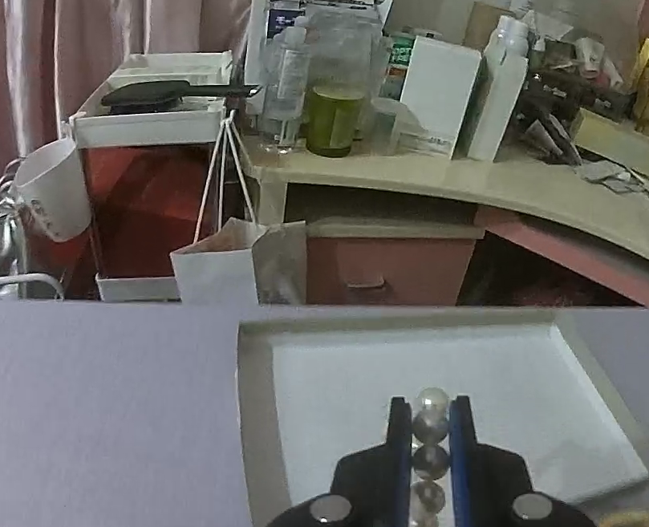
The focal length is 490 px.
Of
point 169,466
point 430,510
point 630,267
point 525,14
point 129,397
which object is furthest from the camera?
point 525,14

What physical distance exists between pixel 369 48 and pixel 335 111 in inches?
4.79

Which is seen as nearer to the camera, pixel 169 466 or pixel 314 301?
pixel 169 466

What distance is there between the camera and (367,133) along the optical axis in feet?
2.57

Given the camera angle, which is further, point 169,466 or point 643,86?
point 643,86

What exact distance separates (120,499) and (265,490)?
9.9 centimetres

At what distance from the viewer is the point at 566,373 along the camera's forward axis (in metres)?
0.40

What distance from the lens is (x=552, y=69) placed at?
0.92m

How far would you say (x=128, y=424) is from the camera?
326 millimetres

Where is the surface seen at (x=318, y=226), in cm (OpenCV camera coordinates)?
(-0.9, -5.7, 76.1)

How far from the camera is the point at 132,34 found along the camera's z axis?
858 mm

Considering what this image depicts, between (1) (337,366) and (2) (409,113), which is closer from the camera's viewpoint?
(1) (337,366)

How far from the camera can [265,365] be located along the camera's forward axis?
383 mm

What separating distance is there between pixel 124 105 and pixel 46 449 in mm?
503

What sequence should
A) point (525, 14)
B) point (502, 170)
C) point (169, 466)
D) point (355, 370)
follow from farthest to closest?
point (525, 14)
point (502, 170)
point (355, 370)
point (169, 466)

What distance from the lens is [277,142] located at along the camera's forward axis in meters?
0.71

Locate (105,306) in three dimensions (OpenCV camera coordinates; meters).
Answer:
(-0.203, 0.035, 0.420)

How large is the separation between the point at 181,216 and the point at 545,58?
789 millimetres

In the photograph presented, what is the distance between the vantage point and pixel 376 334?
1.348 feet

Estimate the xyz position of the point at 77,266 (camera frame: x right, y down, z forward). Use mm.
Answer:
(-390, 0, 703)

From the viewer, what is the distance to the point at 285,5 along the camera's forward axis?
707mm

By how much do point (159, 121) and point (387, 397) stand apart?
1.452 ft

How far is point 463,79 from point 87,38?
2.392 ft
